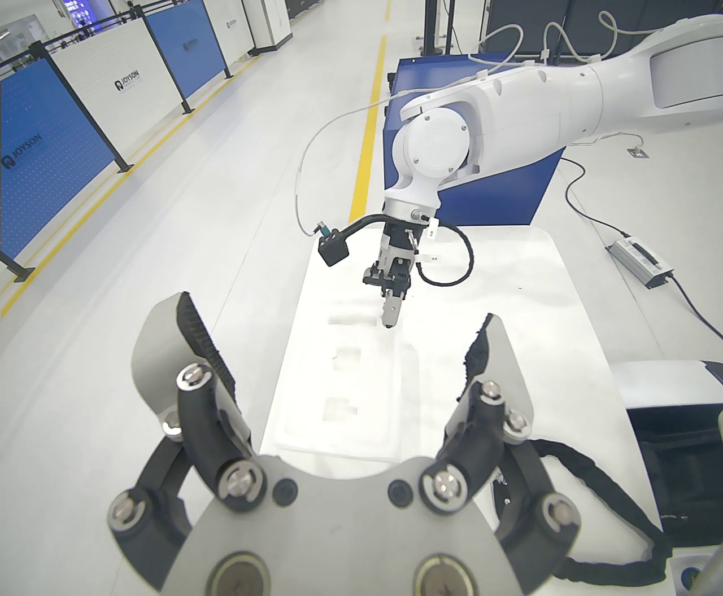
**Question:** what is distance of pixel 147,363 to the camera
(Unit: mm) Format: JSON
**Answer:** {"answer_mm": 78}

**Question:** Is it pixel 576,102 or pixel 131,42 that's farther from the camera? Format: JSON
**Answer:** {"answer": "pixel 131,42"}

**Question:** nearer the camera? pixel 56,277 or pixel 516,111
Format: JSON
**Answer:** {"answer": "pixel 516,111"}

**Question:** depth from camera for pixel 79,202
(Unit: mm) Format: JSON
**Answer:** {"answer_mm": 2316}

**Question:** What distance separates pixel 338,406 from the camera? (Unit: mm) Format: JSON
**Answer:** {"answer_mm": 445}

